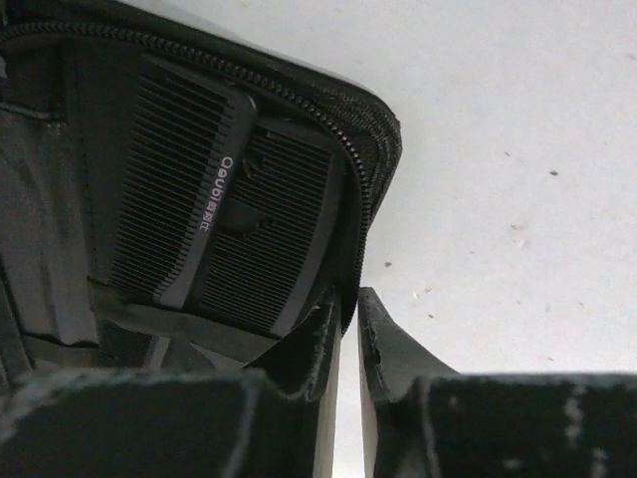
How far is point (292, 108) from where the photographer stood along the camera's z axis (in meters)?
0.111

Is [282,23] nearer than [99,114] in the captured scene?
Yes

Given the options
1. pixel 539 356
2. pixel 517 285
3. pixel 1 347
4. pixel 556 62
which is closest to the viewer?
pixel 556 62

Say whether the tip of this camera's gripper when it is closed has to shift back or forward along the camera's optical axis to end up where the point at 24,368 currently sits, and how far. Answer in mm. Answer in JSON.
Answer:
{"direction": "forward", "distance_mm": 61}

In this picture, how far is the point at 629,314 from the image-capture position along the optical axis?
0.470ft

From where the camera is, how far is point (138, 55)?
112 mm

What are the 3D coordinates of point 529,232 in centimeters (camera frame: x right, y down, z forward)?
(6.6, -0.2, 12.9)

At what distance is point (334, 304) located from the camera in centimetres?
11.8

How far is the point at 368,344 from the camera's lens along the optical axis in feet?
0.294

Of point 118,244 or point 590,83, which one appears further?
point 118,244

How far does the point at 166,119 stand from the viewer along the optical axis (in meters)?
0.120

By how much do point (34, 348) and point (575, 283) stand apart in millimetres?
224

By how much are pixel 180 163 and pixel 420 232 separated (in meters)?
0.075

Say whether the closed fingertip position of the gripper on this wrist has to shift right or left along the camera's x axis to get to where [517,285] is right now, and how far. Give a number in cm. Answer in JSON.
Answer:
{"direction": "right", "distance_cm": 5.8}

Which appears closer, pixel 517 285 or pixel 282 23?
pixel 282 23

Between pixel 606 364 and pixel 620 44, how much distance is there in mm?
128

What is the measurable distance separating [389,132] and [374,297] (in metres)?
0.047

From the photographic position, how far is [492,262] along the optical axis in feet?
0.455

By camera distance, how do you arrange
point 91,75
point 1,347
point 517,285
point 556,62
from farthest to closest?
point 1,347, point 517,285, point 91,75, point 556,62

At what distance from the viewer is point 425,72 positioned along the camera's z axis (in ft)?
0.341

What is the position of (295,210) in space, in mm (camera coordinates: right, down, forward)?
(-7, -8, 129)

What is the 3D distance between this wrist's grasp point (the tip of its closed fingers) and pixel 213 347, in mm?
58

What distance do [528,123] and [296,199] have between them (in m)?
0.067

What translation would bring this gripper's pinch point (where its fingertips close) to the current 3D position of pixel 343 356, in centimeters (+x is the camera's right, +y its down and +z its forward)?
(0.0, 3.1, 3.6)

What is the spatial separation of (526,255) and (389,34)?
82 millimetres

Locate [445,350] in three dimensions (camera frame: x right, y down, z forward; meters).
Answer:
(0.052, 0.046, 0.172)

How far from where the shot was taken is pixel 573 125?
105mm
